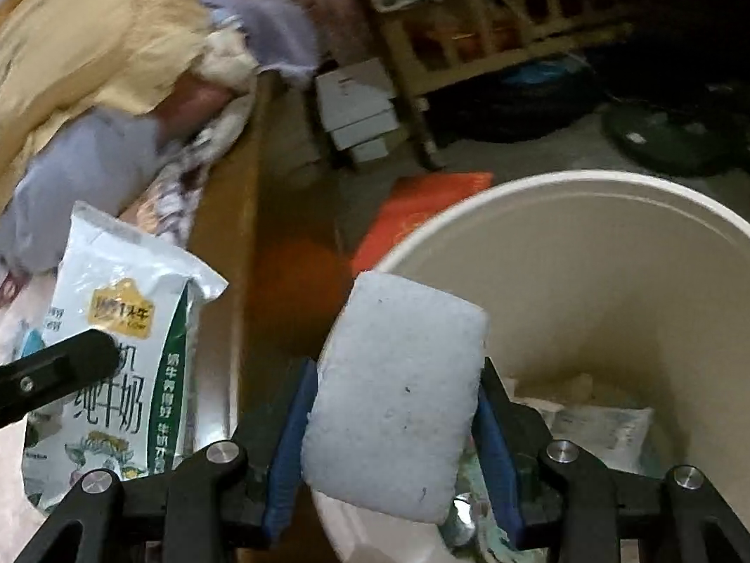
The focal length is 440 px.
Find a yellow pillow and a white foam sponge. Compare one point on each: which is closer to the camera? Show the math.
Yellow pillow: at (111, 28), depth ≈ 37.0 cm
White foam sponge: at (404, 352), depth ≈ 10.1 cm
Comparison: 10.1 < 37.0
Answer: white foam sponge
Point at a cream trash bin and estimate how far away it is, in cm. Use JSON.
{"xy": [626, 279], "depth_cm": 27.8}
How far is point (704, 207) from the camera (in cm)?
19.8
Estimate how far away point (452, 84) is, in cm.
99.0
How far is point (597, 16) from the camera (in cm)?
82.5
